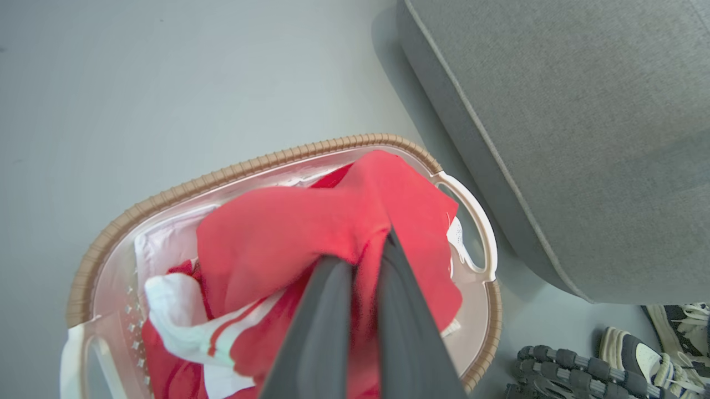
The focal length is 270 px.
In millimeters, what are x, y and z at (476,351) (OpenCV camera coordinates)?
(109, 145, 241)

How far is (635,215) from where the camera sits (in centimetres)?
26.3

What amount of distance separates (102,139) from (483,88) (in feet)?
1.489

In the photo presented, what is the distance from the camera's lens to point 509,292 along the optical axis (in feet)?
1.510

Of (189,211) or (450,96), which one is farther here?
(450,96)

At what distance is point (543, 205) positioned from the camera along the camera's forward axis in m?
0.336

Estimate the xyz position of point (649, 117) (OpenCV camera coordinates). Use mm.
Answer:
(267, -67, 231)

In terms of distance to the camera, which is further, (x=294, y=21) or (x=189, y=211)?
(x=294, y=21)

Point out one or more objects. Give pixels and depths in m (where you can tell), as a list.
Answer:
- basket (222,174): 0.187 m
- red clothing (288,233)
- seat (554,139): 0.295 m

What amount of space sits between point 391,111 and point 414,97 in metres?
0.065

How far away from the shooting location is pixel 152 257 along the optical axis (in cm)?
18.1

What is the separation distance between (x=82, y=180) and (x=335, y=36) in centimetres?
40.6

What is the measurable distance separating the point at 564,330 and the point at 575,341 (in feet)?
0.119

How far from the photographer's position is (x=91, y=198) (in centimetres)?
27.3

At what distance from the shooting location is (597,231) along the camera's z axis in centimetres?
29.6

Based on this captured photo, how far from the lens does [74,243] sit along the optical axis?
0.843 feet

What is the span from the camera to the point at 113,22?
0.325 m

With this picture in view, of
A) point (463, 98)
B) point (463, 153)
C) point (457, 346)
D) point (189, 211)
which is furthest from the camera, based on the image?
point (463, 153)
